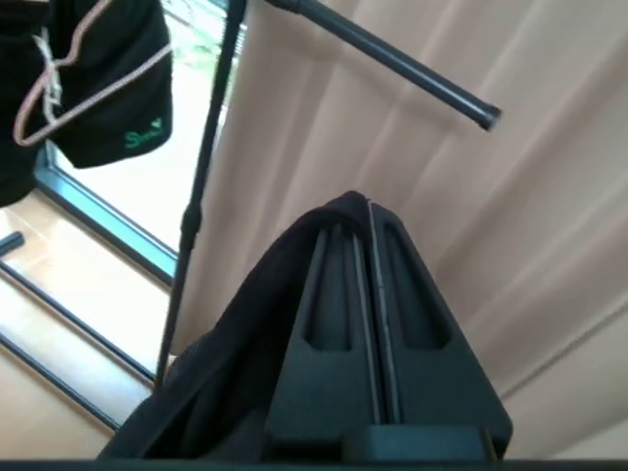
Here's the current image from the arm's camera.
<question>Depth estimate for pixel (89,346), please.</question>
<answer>around 1.290m</answer>
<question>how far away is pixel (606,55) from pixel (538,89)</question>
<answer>around 0.088m</answer>
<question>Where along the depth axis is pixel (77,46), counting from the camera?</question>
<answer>around 0.716m</answer>
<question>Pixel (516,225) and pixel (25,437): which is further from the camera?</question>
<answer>pixel (25,437)</answer>
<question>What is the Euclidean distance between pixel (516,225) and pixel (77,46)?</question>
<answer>around 0.785m</answer>
